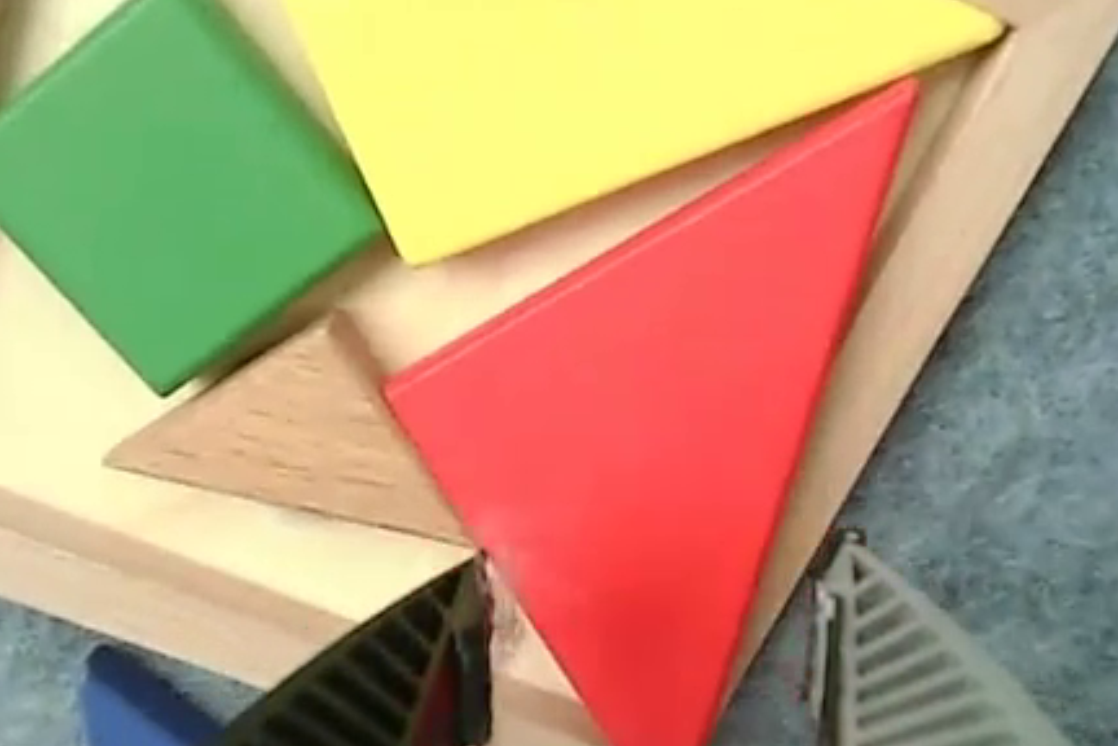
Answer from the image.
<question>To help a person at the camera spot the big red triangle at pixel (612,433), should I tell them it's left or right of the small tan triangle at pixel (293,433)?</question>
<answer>Right.</answer>
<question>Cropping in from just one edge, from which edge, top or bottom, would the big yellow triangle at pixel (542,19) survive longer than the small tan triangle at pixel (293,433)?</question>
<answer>Bottom.</answer>
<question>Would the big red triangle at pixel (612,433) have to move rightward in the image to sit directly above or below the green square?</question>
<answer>No.</answer>
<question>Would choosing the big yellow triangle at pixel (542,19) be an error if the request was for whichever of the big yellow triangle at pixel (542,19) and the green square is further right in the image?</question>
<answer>No.</answer>
